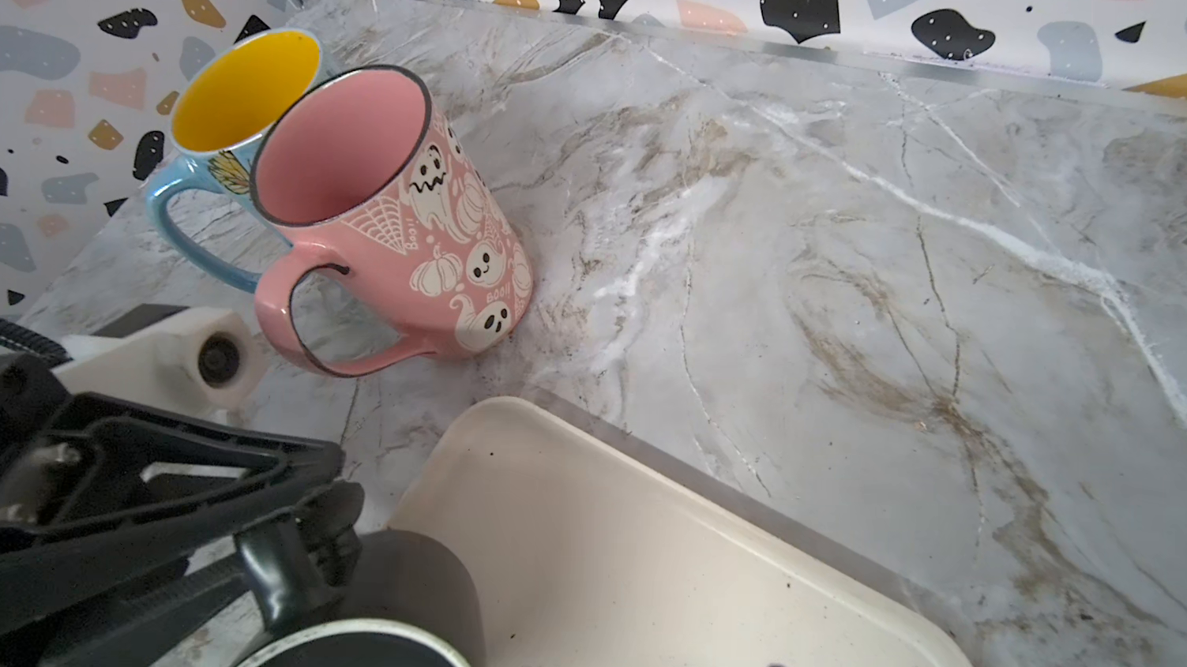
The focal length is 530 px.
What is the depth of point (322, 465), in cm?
16.1
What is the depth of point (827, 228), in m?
0.30
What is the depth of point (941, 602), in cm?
22.1
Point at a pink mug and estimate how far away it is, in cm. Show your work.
Location: (396, 254)
Endpoints: (255, 306), (476, 173)
Size in the image = √((476 − 255)² + (306 − 173)²) = 258 px
True size ≈ 10.7 cm
Depth = focal length × true size ÷ size in the image = 530 × 10.7 ÷ 258 = 22.0 cm
